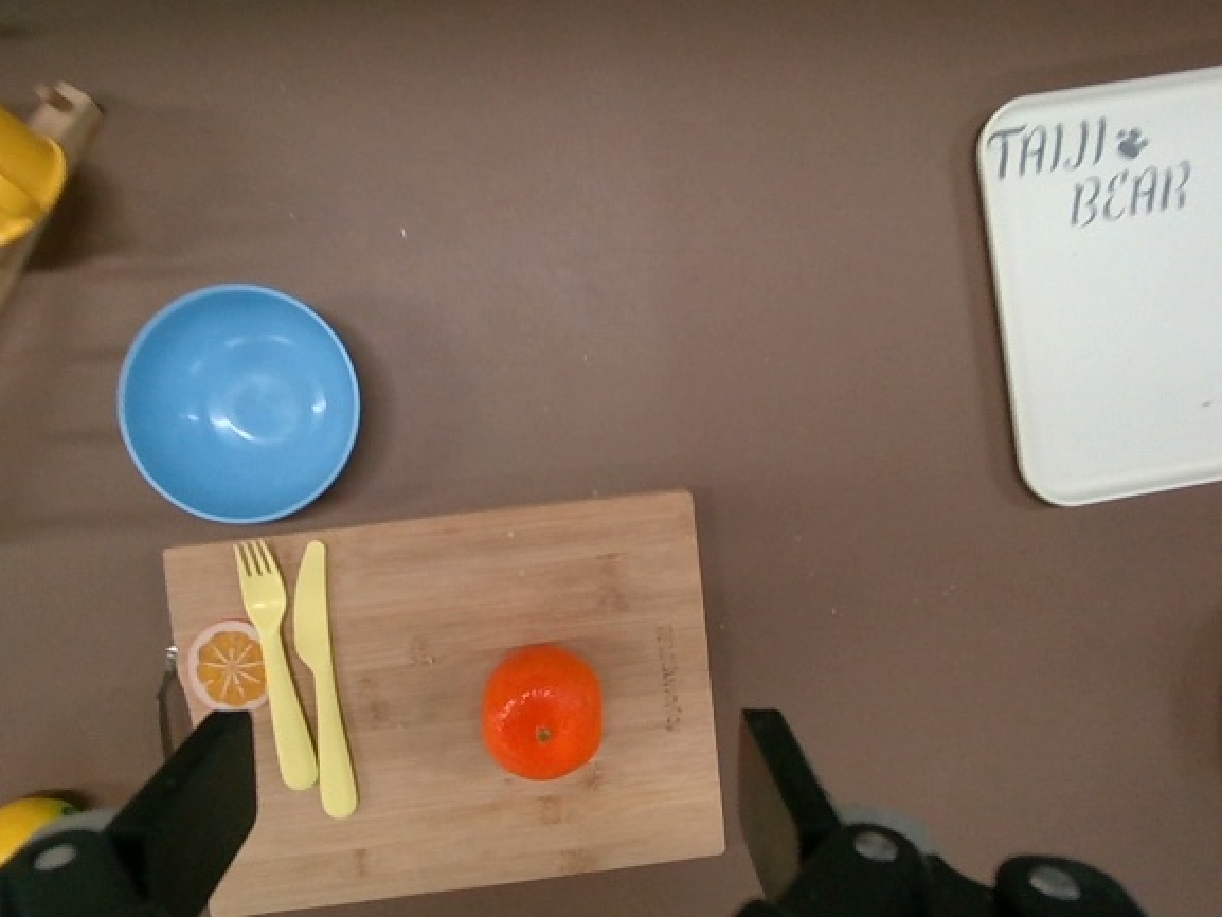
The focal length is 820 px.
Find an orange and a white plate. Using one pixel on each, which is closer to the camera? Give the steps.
Orange: pixel (541, 699), depth ≈ 46.1 cm
White plate: pixel (1102, 176), depth ≈ 53.3 cm
Depths: 46.1 < 53.3
Answer: orange
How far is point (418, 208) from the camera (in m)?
0.515
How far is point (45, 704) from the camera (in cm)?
51.6
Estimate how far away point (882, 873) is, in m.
0.098
